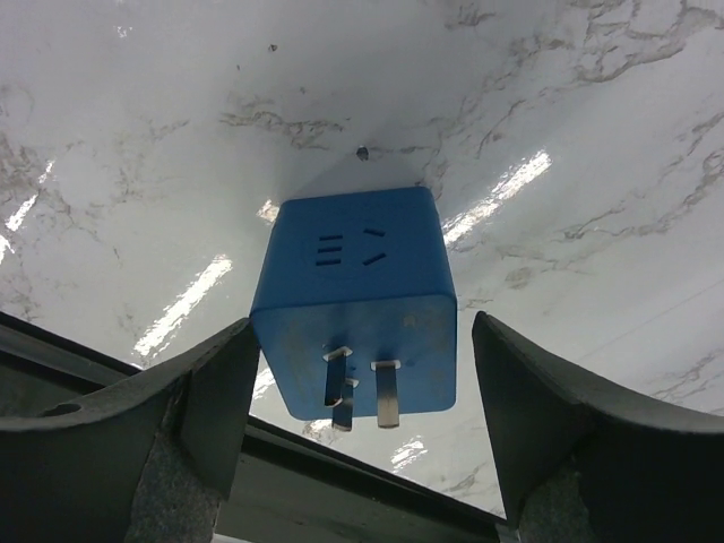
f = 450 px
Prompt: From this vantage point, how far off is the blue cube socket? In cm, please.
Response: 12.4cm

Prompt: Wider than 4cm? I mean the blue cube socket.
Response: yes

